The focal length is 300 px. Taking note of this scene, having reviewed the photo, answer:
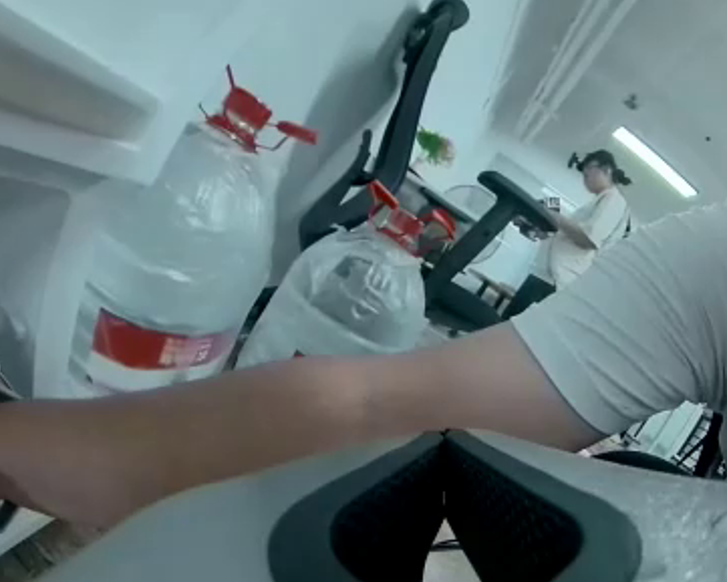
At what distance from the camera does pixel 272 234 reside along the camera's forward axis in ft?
1.360

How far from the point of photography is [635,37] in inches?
56.68

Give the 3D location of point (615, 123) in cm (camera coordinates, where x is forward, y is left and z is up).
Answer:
(246.9, -285.5, 201.3)

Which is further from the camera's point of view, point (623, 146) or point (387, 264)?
point (623, 146)

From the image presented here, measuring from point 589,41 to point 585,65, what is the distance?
0.284 meters

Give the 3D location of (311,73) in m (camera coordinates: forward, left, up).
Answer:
(0.643, 0.148, 0.508)

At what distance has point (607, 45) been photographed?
1.721m

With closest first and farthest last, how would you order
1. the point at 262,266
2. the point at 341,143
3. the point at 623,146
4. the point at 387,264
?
the point at 262,266, the point at 387,264, the point at 341,143, the point at 623,146

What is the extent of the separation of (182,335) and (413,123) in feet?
2.056

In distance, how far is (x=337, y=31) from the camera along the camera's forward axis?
0.598m

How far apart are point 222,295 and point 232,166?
0.485 feet

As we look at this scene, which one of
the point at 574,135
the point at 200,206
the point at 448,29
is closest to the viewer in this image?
the point at 200,206

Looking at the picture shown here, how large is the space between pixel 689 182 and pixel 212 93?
4.515 m

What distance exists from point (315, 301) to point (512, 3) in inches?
84.22

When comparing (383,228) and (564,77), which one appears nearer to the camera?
(383,228)

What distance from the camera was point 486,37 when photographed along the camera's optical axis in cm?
137.6

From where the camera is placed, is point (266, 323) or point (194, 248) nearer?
point (194, 248)

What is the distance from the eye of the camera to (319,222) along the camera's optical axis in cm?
74.5

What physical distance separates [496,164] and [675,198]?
2668 mm

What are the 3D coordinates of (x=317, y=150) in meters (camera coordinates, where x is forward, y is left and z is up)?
(0.883, 0.152, 0.419)

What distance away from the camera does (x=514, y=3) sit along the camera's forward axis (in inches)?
49.74

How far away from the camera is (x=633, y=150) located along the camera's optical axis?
247.4 centimetres

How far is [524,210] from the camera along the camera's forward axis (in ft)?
2.063
